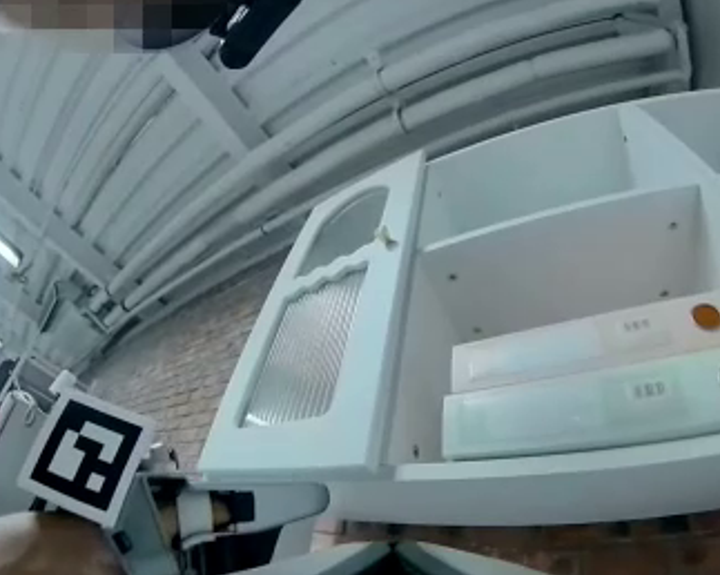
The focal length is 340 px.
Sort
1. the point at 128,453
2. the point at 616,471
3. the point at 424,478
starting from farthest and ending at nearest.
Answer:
the point at 424,478 → the point at 616,471 → the point at 128,453

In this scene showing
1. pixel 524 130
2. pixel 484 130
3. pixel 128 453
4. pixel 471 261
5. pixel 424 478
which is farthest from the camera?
pixel 484 130

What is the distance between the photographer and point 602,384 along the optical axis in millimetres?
206

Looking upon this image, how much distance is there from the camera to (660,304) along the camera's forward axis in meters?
0.230

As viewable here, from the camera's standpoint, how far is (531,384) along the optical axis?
0.794ft

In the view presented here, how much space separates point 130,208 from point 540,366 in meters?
2.730

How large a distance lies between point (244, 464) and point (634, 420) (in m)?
0.387

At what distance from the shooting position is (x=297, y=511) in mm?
191

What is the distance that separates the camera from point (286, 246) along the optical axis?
1.803 m

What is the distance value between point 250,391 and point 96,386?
3.055 meters

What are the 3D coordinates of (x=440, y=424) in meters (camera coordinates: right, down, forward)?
(0.098, 0.166, 0.380)

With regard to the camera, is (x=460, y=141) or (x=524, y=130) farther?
(x=460, y=141)

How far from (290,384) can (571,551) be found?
46.2 cm

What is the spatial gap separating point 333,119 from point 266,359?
1.078 metres

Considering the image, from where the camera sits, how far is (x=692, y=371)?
0.170 meters

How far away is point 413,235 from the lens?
20.06 inches

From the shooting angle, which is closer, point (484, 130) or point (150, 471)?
point (150, 471)

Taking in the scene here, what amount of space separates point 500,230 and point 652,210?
199 mm

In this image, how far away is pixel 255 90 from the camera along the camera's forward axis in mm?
1629

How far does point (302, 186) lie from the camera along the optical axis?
150.2 centimetres

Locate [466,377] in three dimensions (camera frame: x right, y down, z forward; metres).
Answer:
(0.099, 0.081, 0.293)

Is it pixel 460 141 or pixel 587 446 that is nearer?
pixel 587 446

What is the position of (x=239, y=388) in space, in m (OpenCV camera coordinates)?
(-0.179, 0.141, 0.469)
